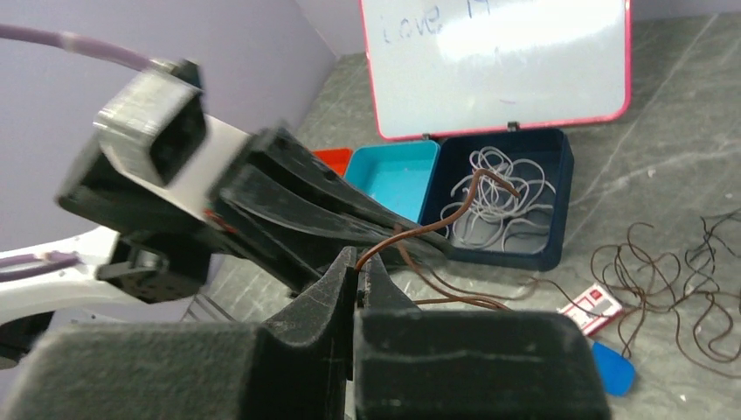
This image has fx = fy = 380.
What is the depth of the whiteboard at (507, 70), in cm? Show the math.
Real span ≈ 41.6 cm
Endpoints: (369, 70), (629, 70)
Span in pixels = 629 - 369 = 260 px
Distance from the camera = focal length × real span / span in pixels = 380 × 41.6 / 260 = 60.8 cm
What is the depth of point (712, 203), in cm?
41.4
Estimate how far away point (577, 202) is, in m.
0.50
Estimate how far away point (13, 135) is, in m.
0.61
